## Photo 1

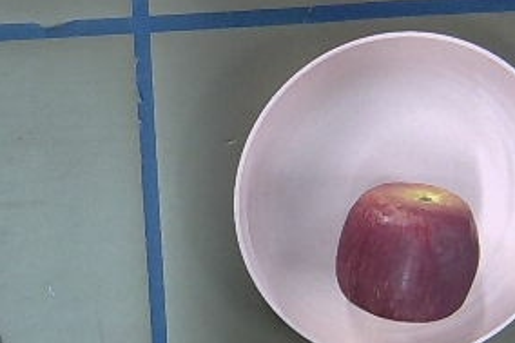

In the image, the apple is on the right.
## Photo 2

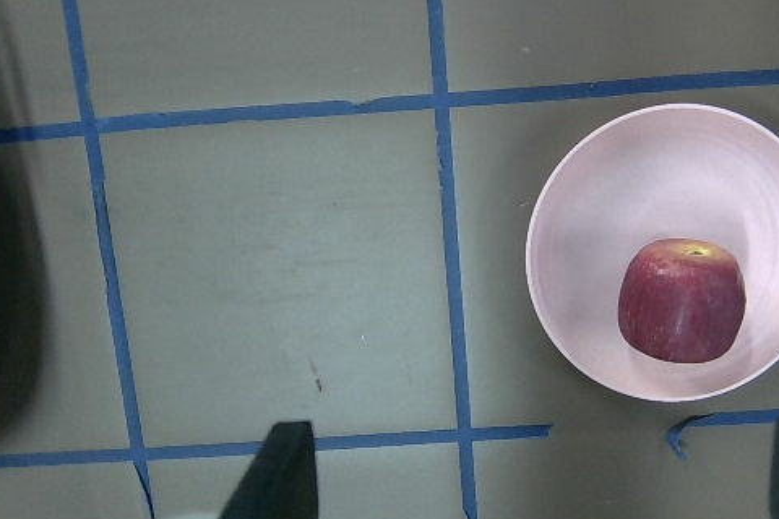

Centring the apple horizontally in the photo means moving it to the left.
